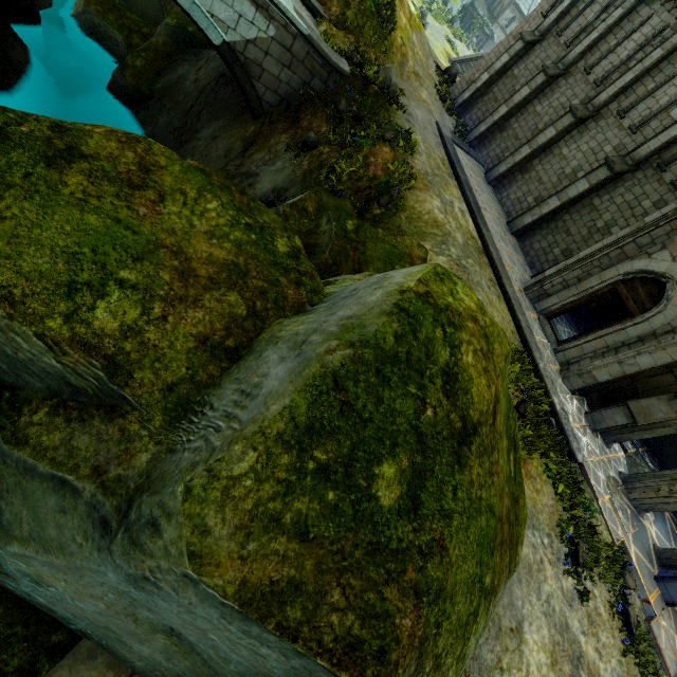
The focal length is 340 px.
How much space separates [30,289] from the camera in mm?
2547

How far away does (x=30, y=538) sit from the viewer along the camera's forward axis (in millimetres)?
2457

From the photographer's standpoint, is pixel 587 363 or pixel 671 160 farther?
pixel 671 160

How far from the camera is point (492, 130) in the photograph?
1861 centimetres

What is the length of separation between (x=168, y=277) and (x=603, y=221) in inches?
680

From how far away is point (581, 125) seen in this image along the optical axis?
15438 mm

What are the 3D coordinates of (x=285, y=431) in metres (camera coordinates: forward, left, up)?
(2.21, 0.35, -0.60)

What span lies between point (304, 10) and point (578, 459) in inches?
722

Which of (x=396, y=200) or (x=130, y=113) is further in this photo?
(x=130, y=113)

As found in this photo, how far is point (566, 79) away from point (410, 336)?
2117 cm

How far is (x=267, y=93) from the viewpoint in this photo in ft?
42.0

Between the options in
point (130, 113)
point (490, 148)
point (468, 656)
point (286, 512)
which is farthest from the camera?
point (490, 148)

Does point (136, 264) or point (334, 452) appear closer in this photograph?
point (334, 452)

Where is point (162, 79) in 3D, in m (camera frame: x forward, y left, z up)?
(15.22, 7.92, 11.63)

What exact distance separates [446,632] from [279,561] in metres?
1.38

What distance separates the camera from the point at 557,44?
16.9 metres

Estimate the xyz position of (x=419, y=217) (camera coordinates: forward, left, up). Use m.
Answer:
(12.19, -2.91, 4.36)

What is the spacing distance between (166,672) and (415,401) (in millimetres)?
3299

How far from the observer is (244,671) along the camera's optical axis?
2.36 meters

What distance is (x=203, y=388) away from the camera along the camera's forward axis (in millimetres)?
2945

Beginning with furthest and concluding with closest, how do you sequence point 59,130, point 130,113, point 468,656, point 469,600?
point 130,113
point 59,130
point 468,656
point 469,600

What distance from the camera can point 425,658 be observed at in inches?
86.7

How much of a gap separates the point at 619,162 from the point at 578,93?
189 inches
